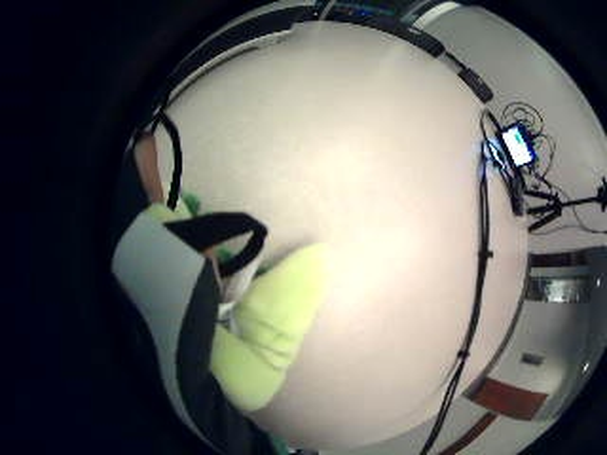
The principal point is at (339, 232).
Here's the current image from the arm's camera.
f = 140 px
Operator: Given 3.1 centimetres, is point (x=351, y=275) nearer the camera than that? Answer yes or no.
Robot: No
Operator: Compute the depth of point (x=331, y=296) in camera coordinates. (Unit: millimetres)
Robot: Somewhere near 74 millimetres.
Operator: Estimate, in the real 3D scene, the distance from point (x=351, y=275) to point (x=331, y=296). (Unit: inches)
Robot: approx 0.6 inches
